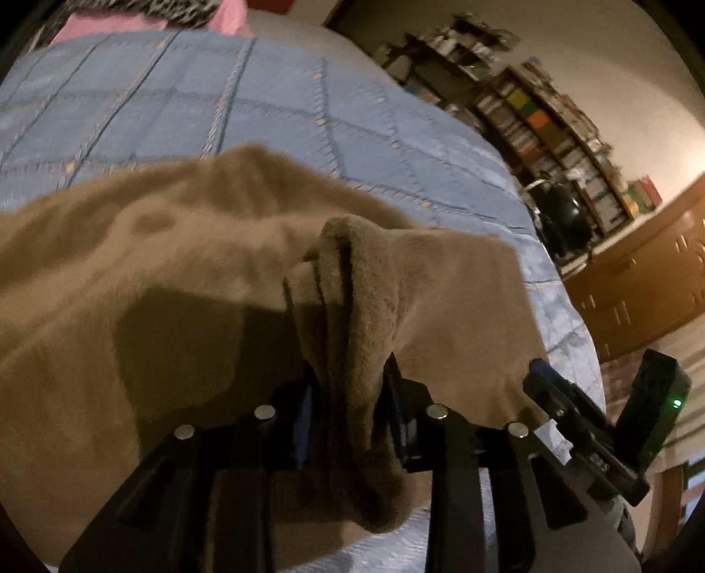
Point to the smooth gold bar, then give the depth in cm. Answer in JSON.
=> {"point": null, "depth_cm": null}
Where in the image can you see the blue bed? Answer in JSON.
=> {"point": [264, 102]}
From the camera's point of view, is the surface at (251, 402) or the surface at (446, 310) farther away? Answer in JSON.
=> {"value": "surface at (446, 310)"}
If I'm looking through this camera, how far away is the surface at (340, 88)? (in cm) Answer in JSON.
=> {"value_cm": 36.3}
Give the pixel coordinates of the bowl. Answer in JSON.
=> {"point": null}
